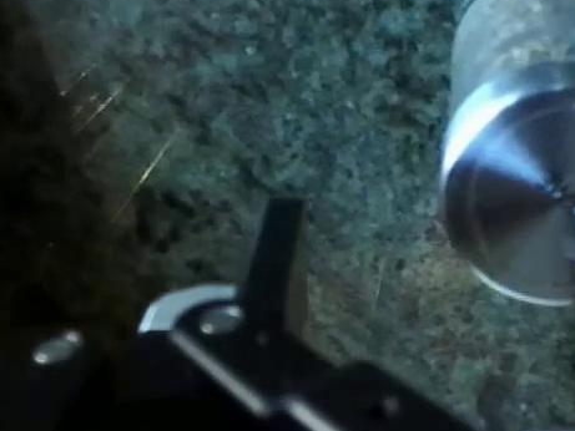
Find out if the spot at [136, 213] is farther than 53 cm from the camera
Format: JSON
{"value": false}
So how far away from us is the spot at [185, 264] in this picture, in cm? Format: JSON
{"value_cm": 28.8}
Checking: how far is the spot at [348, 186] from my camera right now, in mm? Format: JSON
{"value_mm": 265}
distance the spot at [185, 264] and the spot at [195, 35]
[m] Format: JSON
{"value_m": 0.074}
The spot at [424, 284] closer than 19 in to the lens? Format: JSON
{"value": true}
